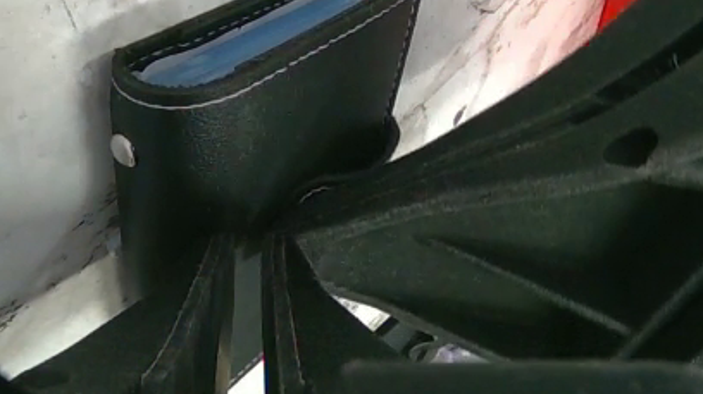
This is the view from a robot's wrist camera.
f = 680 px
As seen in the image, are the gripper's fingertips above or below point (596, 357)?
Above.

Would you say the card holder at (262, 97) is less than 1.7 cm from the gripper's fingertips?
No.

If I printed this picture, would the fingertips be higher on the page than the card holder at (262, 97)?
No.

